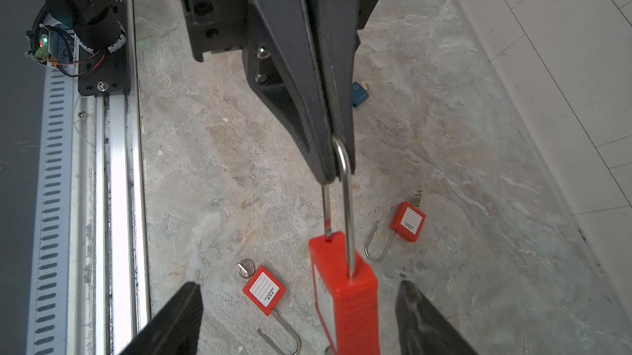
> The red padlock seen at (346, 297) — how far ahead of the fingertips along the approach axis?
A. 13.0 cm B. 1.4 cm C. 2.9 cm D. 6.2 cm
B
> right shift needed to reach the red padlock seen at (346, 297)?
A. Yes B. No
A
